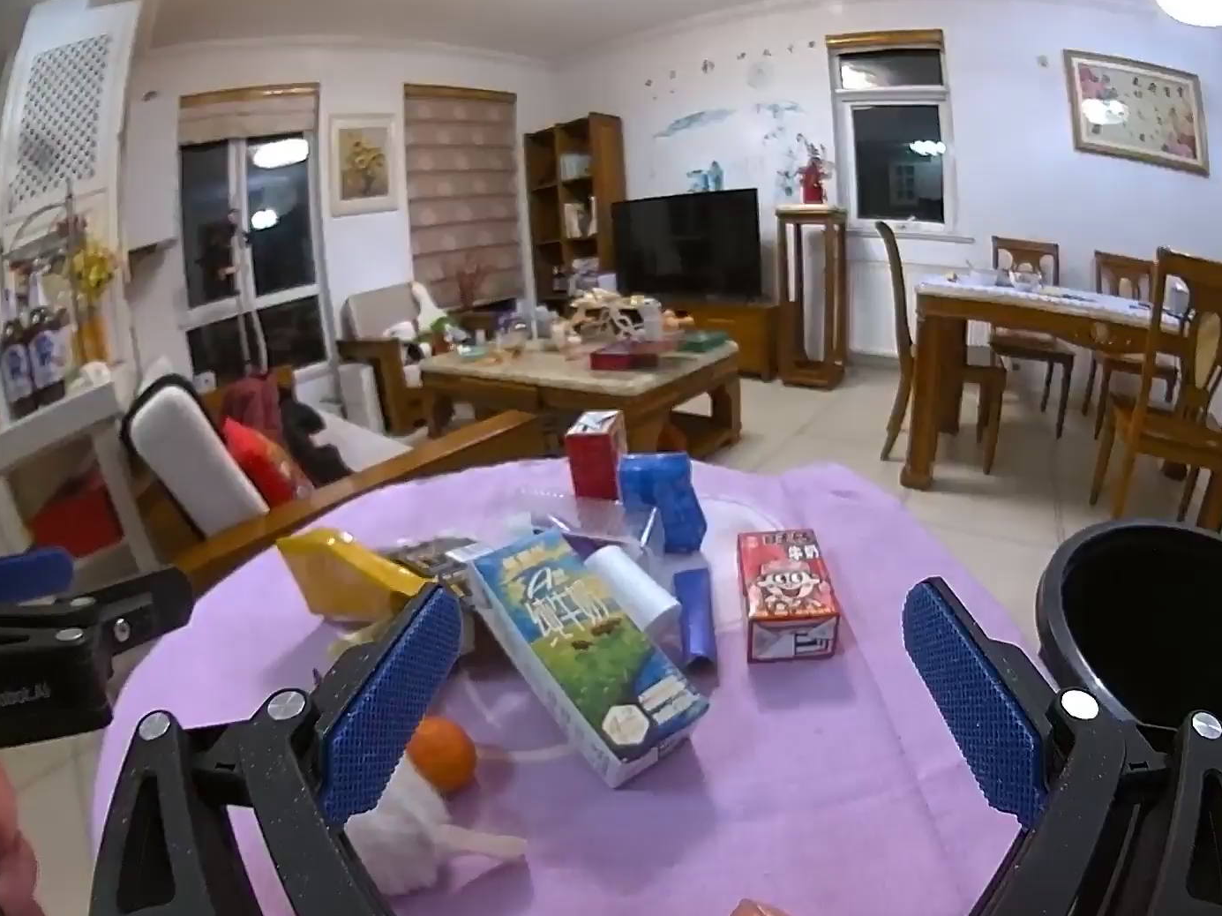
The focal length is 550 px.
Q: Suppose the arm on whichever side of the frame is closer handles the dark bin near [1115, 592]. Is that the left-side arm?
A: no
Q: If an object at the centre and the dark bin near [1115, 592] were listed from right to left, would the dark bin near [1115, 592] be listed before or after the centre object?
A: before
